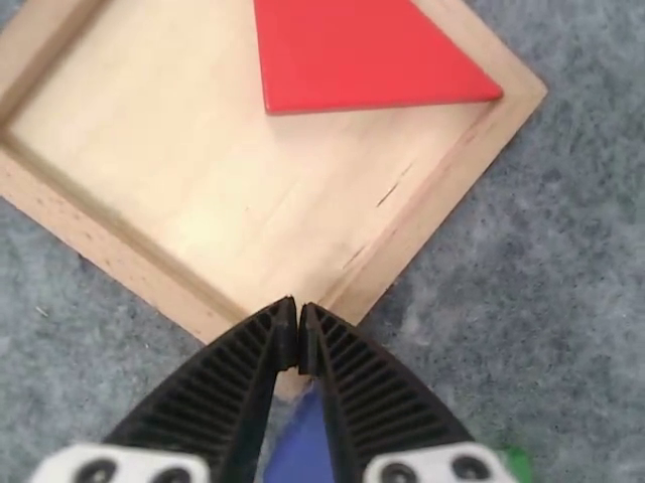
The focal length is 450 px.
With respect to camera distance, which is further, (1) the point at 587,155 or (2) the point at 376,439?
(1) the point at 587,155

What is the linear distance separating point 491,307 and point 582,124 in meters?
0.066

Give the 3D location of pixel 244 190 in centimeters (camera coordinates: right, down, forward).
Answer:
(-2.6, -1.5, 13.5)

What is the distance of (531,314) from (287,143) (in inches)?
3.85

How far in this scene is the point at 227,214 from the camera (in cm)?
13.5

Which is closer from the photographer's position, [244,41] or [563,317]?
[244,41]

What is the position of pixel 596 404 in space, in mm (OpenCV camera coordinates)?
(93, 57, 160)

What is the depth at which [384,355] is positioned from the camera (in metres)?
0.103

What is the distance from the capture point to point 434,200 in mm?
135

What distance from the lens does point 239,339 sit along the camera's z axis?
0.108 metres

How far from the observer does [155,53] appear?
5.03 inches

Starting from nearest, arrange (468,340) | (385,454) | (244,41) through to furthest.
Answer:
(385,454), (244,41), (468,340)

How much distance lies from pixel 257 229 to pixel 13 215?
0.068 metres

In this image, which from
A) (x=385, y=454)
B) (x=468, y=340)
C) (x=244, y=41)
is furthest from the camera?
(x=468, y=340)

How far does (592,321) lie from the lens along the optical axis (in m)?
0.156

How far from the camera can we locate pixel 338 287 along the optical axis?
0.140 metres

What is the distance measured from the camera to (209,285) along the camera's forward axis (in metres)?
0.137

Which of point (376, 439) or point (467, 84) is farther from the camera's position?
point (467, 84)

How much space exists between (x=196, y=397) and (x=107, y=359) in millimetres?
63

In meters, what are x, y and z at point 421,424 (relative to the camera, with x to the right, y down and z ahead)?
(0.017, 0.034, 0.086)

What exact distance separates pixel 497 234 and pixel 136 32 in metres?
0.123

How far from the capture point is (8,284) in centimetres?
13.1

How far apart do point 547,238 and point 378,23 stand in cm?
8.7
